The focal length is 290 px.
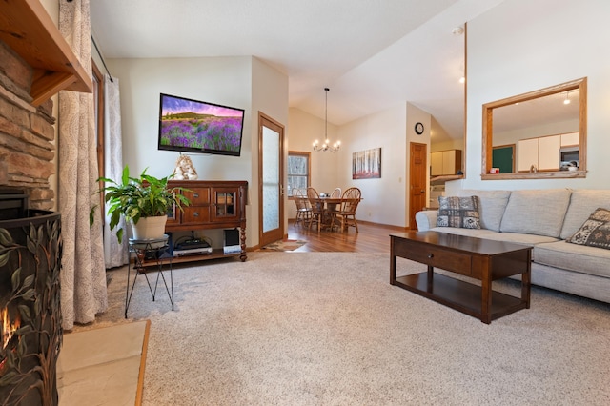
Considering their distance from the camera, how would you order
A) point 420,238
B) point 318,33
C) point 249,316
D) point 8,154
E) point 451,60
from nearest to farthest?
1. point 8,154
2. point 249,316
3. point 420,238
4. point 318,33
5. point 451,60

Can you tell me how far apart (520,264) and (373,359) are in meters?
1.37

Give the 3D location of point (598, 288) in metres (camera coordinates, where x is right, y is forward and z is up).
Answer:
(2.06, 2.05, -0.60)

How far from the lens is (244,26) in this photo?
3.33 meters

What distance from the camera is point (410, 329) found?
1.82m

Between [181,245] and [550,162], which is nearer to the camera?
[181,245]

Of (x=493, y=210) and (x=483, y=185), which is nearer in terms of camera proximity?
(x=493, y=210)

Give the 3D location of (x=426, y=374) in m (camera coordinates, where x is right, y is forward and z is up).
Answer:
(0.57, 1.37, -0.80)

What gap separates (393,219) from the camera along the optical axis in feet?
21.6

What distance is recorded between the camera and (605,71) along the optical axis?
2.76 meters

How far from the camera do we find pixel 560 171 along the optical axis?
316 cm

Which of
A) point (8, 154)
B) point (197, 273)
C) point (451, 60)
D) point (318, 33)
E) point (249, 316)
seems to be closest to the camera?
point (8, 154)

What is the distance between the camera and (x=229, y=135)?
3.75 metres

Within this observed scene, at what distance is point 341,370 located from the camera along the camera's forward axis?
1.40m

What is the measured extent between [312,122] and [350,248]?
470 centimetres

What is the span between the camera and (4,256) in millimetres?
708

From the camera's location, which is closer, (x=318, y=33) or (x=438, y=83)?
(x=318, y=33)

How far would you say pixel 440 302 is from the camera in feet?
7.27

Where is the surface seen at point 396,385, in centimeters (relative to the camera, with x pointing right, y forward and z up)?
(40, 129, -81)

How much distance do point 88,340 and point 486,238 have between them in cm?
304

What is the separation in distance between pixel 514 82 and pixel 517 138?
11.7 feet

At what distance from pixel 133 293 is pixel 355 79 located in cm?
522

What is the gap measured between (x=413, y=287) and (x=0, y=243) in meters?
2.50
